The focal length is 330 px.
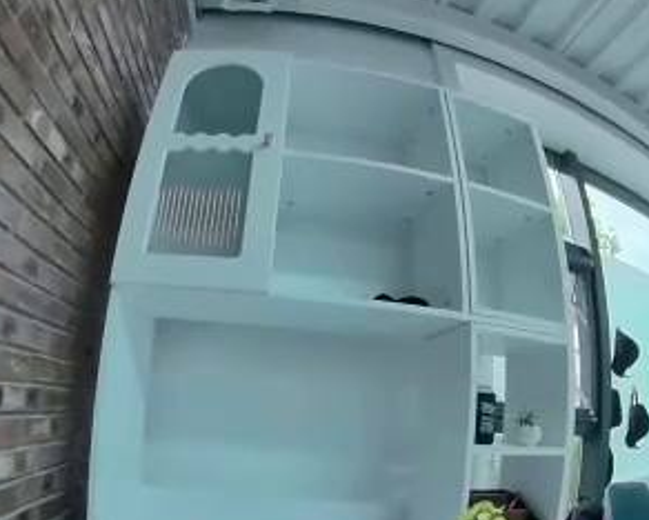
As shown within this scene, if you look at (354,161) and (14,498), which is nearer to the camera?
(14,498)

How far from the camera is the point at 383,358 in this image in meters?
0.88

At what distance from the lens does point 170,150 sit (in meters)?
0.67

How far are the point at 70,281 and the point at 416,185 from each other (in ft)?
2.54

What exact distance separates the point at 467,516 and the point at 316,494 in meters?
0.40

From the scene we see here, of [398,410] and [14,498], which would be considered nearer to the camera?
[14,498]

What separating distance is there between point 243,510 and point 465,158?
3.921ft

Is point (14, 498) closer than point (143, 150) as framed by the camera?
Yes

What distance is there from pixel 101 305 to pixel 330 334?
0.59 m

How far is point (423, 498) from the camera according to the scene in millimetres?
628

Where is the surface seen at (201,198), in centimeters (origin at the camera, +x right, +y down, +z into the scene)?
(-23.1, -12.6, 64.3)

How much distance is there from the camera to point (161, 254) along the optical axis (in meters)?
0.57

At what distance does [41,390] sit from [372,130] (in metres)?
1.06

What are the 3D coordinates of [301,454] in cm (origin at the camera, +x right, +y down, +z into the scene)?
(-4.7, 47.8, 74.0)

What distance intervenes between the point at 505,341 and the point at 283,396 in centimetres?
54.0

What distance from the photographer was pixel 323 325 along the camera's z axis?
76.3 centimetres

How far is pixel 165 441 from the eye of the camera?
683mm

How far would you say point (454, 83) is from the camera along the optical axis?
4.841ft

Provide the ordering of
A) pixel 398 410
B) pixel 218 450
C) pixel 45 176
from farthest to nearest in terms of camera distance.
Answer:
1. pixel 398 410
2. pixel 218 450
3. pixel 45 176

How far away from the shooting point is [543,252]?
0.82 metres

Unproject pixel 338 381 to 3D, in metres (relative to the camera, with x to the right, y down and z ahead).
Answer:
(0.043, 0.307, 0.834)

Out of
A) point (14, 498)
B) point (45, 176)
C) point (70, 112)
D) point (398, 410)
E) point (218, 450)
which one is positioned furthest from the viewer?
point (398, 410)

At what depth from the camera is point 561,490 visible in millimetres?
550
